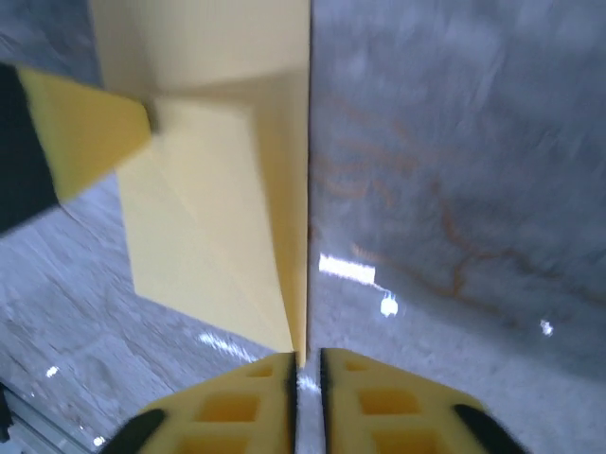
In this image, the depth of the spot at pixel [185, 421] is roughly six centimetres.
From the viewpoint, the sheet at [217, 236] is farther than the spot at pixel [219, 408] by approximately seven centimetres.
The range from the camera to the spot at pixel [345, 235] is eleven centimetres.
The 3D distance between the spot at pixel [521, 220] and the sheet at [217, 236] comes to ten centimetres.
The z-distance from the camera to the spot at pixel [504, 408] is ten centimetres.
